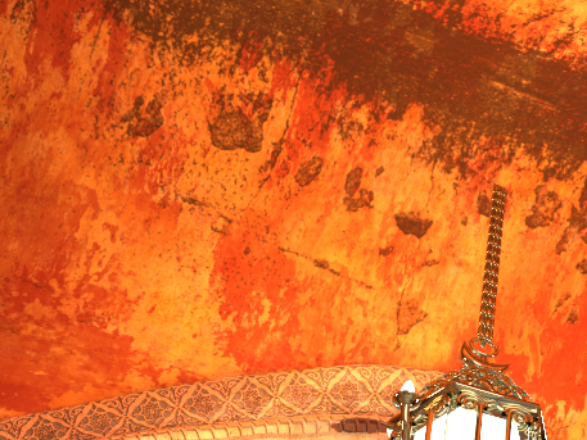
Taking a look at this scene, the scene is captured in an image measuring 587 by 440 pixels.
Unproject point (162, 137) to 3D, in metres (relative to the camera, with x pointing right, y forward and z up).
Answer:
(-0.51, 4.59, 0.31)

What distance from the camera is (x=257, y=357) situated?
14.5ft

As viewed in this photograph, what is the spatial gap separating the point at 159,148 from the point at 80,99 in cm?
34

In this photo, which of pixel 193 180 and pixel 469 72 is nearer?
pixel 469 72

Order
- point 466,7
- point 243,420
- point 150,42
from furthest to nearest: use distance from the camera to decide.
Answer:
point 150,42 → point 243,420 → point 466,7

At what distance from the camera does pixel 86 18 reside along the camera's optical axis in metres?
4.50

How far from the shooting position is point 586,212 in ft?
14.7

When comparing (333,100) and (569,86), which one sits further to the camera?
(333,100)

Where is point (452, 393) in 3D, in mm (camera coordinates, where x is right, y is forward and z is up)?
(446, 3038, -485)

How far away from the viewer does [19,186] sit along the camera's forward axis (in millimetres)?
4587

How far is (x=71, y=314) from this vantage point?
4.43 metres

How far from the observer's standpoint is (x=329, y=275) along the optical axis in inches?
179

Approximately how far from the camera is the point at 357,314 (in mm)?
4515

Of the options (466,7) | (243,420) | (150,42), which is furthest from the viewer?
(150,42)

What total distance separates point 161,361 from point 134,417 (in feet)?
0.98

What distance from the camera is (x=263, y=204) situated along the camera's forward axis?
4592 mm

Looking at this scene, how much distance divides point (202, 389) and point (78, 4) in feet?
4.99

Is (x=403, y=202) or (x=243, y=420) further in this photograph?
(x=403, y=202)

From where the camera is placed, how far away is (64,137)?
15.1 feet

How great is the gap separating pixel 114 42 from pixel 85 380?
50.9 inches

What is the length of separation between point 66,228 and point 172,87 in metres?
0.68

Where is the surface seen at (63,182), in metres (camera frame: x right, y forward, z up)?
(-0.88, 4.60, 0.13)

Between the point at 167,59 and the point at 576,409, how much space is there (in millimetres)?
2168
